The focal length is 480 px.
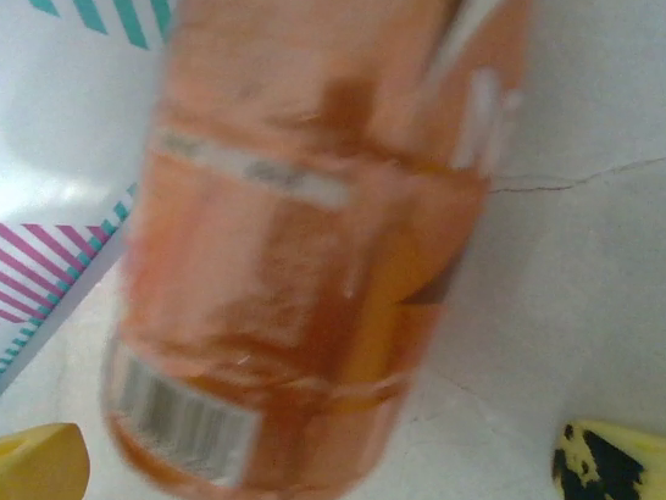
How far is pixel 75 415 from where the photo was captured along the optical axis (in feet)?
0.643

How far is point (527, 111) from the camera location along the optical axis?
95 millimetres

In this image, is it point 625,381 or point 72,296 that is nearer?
point 625,381

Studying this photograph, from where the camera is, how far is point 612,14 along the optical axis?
8.7cm

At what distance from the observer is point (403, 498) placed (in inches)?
4.42

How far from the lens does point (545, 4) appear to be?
0.093 metres

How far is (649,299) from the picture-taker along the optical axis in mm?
85

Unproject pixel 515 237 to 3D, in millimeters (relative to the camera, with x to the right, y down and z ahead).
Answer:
(36, -3, 97)

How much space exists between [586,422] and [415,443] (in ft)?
0.125

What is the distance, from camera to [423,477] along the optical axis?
0.109 m

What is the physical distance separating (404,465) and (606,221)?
6.9cm

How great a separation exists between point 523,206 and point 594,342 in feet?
0.094

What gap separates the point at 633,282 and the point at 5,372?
0.963 feet

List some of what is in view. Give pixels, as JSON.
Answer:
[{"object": "blurred orange bottle", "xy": [297, 253]}]

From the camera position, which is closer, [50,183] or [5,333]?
[50,183]

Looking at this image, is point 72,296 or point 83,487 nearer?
point 83,487

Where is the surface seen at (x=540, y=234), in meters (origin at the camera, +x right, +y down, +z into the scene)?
(0.040, -0.003, 0.094)

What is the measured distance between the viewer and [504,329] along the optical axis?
9.9cm
